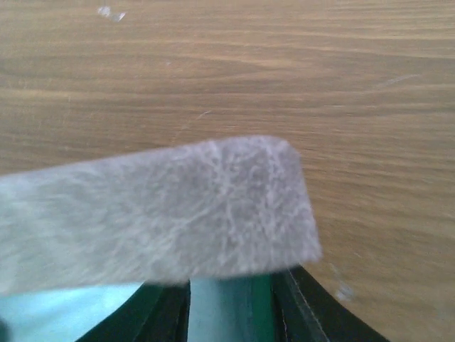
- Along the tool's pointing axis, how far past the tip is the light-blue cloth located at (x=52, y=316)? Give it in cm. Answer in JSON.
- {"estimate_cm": 0.9}
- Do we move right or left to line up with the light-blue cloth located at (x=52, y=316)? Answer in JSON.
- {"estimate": "left"}
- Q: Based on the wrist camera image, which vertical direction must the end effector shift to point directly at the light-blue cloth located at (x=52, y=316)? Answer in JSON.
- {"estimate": "down"}
